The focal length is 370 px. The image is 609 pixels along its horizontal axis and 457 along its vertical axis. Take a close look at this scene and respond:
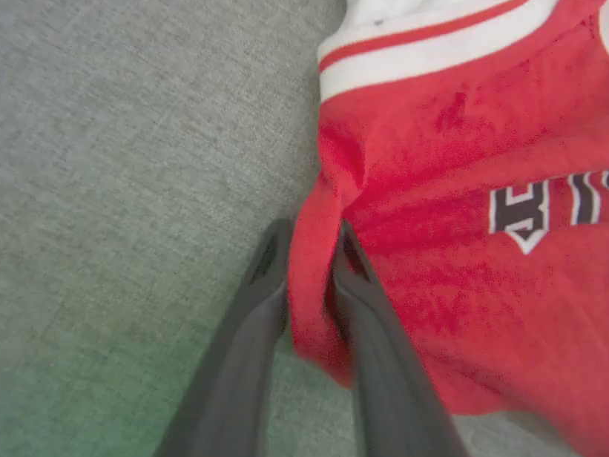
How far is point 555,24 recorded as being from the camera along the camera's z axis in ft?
0.49

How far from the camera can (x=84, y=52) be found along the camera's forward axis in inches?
3.97

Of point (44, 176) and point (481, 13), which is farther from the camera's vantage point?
point (481, 13)

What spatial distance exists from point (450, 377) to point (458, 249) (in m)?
0.04

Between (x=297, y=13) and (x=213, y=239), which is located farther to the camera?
(x=297, y=13)

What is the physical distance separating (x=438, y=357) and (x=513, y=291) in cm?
3.3

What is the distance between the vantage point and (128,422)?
9.0cm

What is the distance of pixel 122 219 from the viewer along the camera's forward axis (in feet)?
0.32

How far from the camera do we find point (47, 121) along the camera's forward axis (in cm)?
9.4

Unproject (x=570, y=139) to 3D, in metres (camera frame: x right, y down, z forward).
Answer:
(0.096, -0.032, 0.131)

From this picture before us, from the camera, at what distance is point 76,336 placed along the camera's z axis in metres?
0.09

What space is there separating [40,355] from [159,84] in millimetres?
79

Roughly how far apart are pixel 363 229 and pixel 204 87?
0.215ft

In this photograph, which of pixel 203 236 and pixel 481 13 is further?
pixel 481 13

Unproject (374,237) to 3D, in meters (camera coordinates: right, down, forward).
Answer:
(0.021, 0.003, 0.112)

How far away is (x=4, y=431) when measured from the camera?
3.28 inches

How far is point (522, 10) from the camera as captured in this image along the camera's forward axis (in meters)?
0.14

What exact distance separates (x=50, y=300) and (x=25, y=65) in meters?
0.07

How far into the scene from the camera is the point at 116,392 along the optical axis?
0.296 feet

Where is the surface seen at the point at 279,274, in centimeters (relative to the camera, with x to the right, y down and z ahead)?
(-0.6, 1.0, 8.3)

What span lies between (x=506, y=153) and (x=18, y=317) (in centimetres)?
15.5
